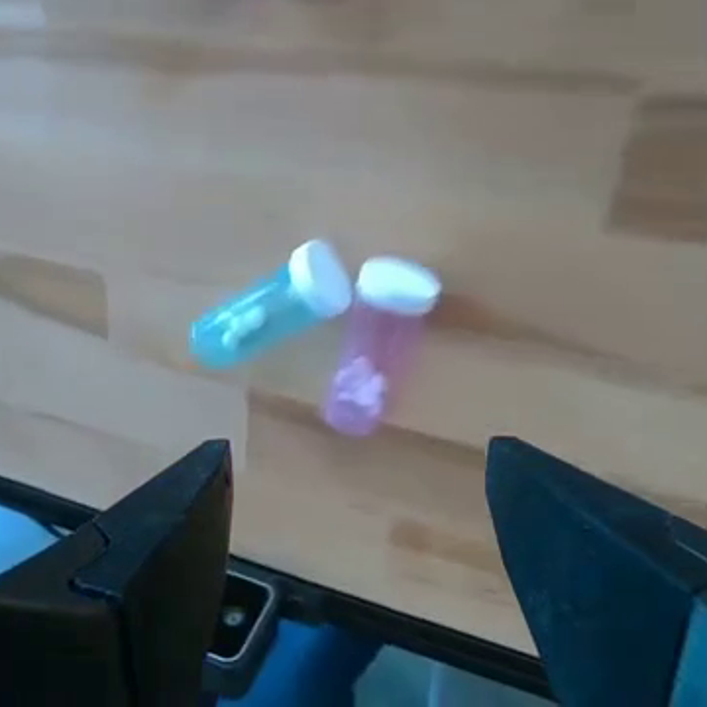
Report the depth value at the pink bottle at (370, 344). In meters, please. 0.240 meters.
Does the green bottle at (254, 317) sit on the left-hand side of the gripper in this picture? Yes.
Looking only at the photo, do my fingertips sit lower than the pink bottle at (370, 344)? Yes.
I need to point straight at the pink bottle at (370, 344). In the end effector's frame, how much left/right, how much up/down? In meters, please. Right: 0.012 meters, down: 0.025 meters.
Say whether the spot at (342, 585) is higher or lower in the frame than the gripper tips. Lower.
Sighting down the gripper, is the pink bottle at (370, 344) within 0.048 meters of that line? Yes.
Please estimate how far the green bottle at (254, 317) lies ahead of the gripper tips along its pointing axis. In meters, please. 0.137 meters.
